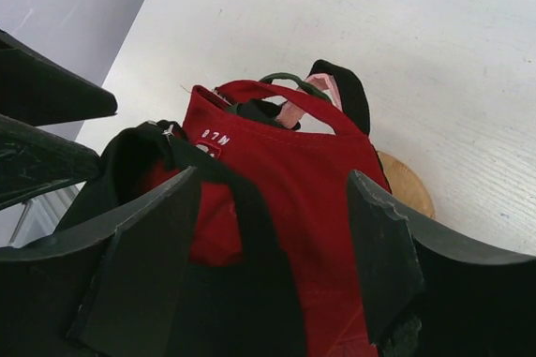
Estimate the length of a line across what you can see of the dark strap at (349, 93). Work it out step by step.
Actual size ≈ 5.1 cm
Edges: (319, 60), (370, 116)
Apparent size = √((370 - 319)² + (116 - 60)²) = 76 px
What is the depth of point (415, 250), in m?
0.072
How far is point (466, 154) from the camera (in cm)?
35.2
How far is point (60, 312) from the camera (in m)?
0.060
